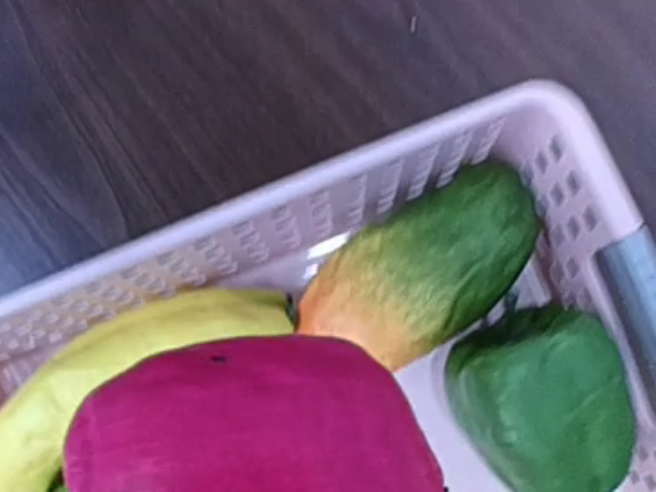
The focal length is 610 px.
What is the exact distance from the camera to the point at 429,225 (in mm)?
235

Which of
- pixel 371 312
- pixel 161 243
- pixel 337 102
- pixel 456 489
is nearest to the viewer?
pixel 161 243

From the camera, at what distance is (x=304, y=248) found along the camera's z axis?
27.9 cm

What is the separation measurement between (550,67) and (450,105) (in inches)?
2.43

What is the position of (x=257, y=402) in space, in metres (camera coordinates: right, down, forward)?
(-0.010, 0.022, 0.084)

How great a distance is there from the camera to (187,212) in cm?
29.2

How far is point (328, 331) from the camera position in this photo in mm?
234

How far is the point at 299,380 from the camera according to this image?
89 millimetres

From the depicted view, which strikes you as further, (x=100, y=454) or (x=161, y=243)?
(x=161, y=243)

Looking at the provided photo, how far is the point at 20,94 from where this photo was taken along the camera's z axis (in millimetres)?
303

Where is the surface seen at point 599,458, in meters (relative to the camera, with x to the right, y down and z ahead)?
(0.108, 0.084, 0.218)

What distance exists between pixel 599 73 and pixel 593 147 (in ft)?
0.397

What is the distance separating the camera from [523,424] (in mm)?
210

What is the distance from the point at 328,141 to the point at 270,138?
0.029m

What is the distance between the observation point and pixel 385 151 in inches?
8.30

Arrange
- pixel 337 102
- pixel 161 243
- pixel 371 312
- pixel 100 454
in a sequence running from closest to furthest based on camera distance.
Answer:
pixel 100 454
pixel 161 243
pixel 371 312
pixel 337 102

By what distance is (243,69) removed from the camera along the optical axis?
0.998ft

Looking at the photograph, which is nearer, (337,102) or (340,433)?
(340,433)

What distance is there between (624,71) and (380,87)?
0.457 feet

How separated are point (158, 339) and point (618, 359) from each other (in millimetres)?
176

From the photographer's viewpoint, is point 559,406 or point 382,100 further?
point 382,100

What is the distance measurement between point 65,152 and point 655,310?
0.925ft

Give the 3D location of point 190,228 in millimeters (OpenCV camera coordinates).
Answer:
(-47, -6, 206)
